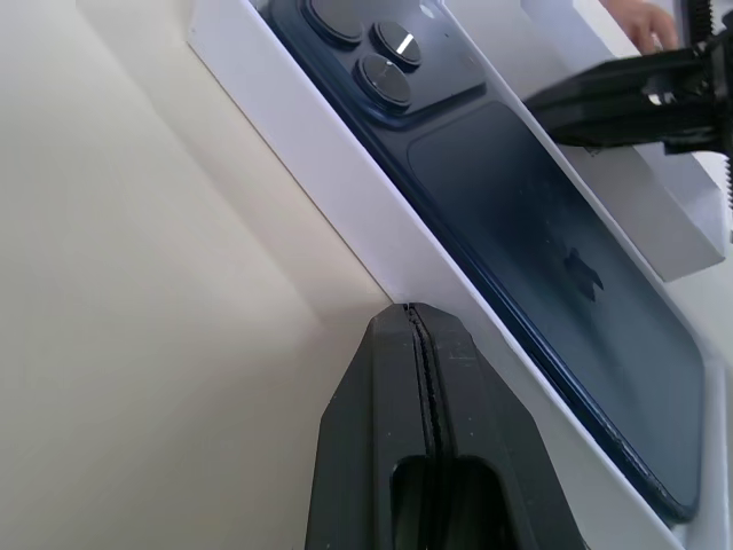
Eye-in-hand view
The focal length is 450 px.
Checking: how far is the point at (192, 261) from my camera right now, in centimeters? 9.0
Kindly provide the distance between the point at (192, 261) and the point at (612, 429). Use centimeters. 9.0
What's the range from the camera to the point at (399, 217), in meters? 0.092
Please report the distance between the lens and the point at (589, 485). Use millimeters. 87
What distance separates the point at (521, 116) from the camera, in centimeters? 14.5
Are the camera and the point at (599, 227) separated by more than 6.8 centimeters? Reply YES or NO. YES.
